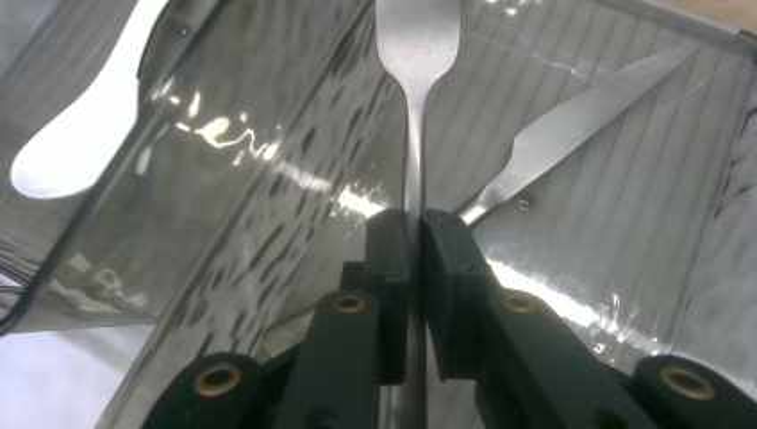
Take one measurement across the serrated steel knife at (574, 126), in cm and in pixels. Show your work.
True span ≈ 2.0 cm
Endpoints: (558, 105), (586, 141)
Apparent span = sqrt((586 - 558)^2 + (141 - 105)^2) = 46 px
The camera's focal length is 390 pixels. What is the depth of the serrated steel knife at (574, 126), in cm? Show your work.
Depth = focal length * true span / apparent span = 390 * 2.0 / 46 = 17.0 cm
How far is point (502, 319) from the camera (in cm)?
6.1
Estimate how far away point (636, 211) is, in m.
0.168
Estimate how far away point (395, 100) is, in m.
0.187
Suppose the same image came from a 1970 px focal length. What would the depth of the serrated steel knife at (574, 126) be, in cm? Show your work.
Depth = focal length * true span / apparent span = 1970 * 2.0 / 46 = 85.7 cm
